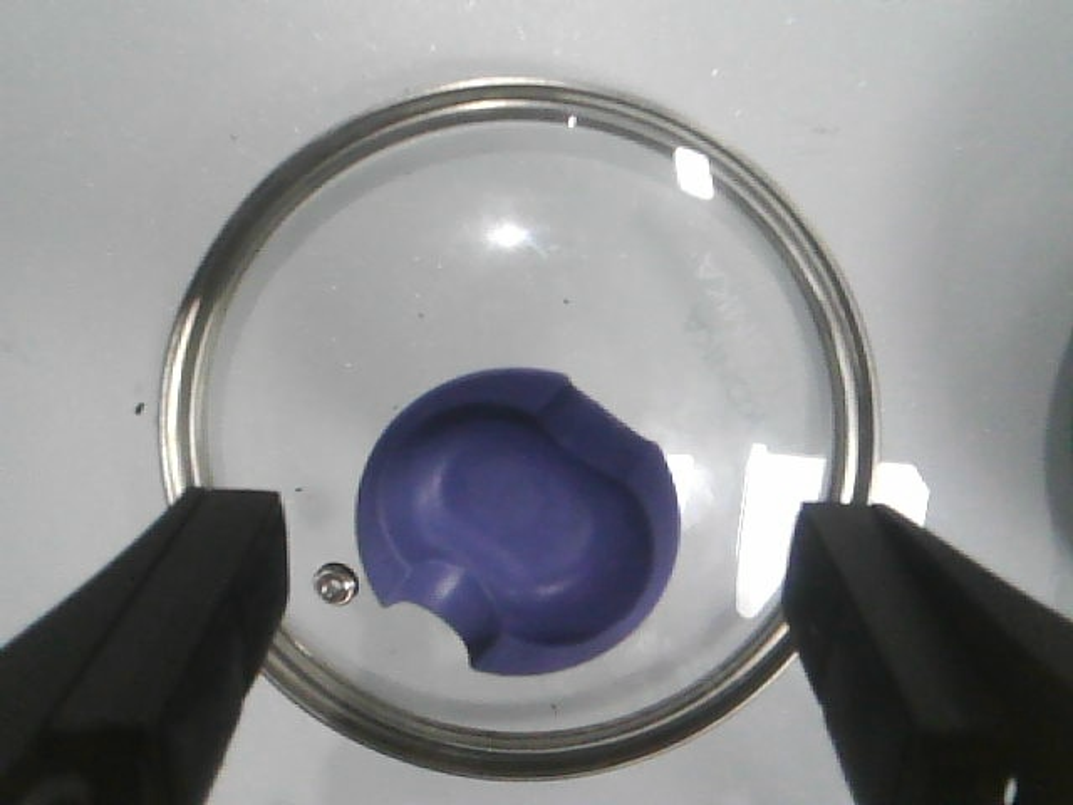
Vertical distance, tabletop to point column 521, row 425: 2.1 inches.
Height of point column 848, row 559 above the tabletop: 4.8 inches.
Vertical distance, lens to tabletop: 8.2 inches.
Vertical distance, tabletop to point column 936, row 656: 5.4 inches.
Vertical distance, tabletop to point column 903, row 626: 5.2 inches.
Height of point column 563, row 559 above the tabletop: 2.1 inches.
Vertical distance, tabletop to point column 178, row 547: 4.9 inches.
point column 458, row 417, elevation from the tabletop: 2.2 inches.
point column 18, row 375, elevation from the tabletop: 0.0 inches.
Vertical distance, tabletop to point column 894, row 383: 0.0 inches.
